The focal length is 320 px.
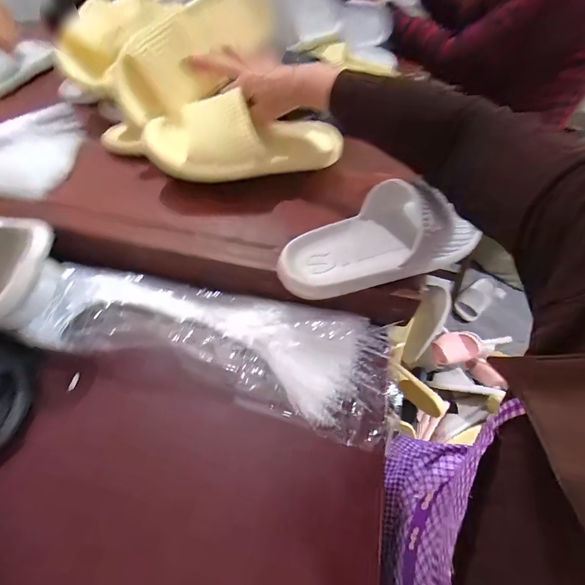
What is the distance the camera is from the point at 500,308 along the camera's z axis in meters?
1.346

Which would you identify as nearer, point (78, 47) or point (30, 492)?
point (30, 492)

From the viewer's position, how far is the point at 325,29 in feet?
2.058

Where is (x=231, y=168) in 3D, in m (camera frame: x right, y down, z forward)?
(-0.079, -0.161, 0.420)

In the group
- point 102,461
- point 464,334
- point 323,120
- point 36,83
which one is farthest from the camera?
point 464,334

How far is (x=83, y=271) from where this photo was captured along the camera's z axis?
0.405 meters

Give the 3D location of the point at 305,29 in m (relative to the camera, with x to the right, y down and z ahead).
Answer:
(0.026, -0.528, 0.650)

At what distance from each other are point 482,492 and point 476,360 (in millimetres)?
976

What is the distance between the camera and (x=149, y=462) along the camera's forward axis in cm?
40.5

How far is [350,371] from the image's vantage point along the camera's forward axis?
374mm

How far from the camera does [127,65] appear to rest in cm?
41.4

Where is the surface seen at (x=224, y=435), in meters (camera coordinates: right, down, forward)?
(-0.098, 0.205, 0.463)

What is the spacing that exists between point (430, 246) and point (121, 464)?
0.445 metres

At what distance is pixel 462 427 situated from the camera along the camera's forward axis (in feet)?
3.248

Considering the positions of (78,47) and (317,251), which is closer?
(317,251)

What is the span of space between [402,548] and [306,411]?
0.212m

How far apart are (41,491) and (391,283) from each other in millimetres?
439

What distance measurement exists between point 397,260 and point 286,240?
0.514 ft

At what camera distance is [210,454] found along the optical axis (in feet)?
1.481

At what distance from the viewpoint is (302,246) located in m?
0.377

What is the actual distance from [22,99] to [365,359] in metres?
0.812

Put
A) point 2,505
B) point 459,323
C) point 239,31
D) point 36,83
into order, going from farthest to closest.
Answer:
1. point 459,323
2. point 36,83
3. point 239,31
4. point 2,505

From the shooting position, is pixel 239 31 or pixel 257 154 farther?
pixel 239 31
